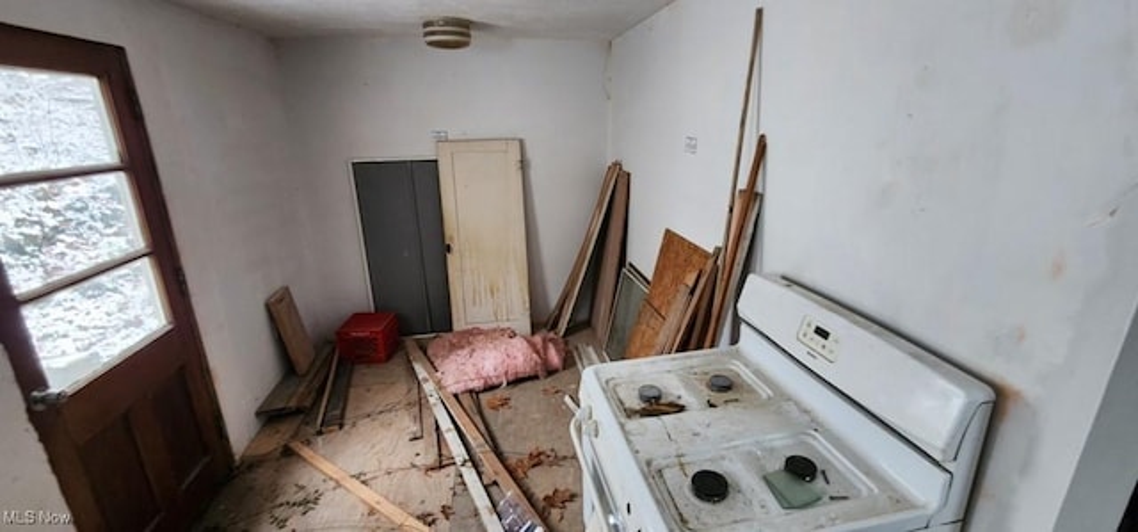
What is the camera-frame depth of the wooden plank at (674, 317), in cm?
223.0
